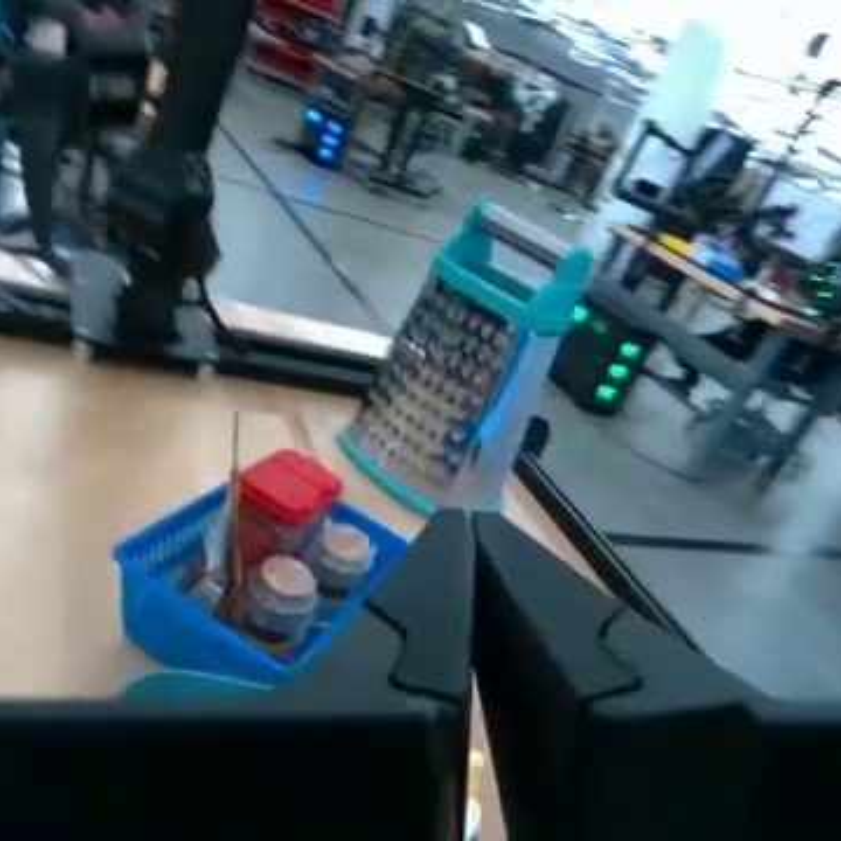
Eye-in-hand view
Would you say the red-lidded jar at (290, 487) is wider than 0.1 meters?
A: No B: Yes
=> A
What is the distance between the red-lidded jar at (290, 487) and the blue plastic basket at (176, 629), measured point to point?
A: 0.100 meters B: 0.065 meters
=> A
